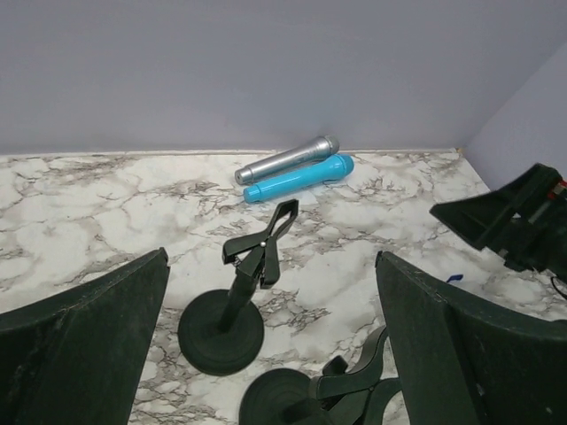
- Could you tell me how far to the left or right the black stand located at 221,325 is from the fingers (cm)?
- 7.2 cm left or so.
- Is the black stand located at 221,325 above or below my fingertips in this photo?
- In the photo, the black stand located at 221,325 is below the fingertips.
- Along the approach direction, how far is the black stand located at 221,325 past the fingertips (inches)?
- It's 3.5 in.
